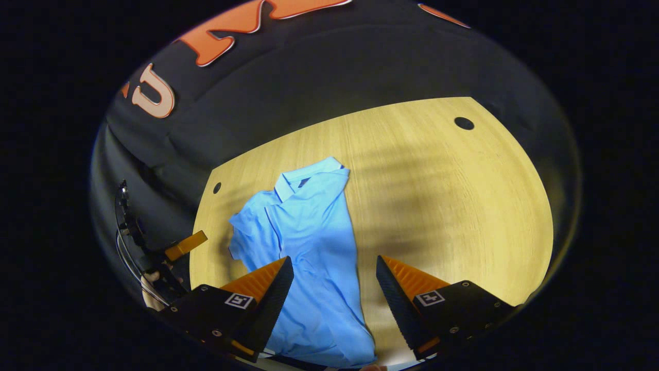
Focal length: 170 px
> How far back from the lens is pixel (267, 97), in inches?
About 14.0 in from the camera.
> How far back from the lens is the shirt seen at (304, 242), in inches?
About 11.7 in from the camera.
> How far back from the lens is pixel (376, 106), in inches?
About 16.8 in from the camera.
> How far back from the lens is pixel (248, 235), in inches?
About 14.2 in from the camera.
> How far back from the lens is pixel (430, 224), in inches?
About 9.0 in from the camera.
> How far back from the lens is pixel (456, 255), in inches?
About 7.2 in from the camera.
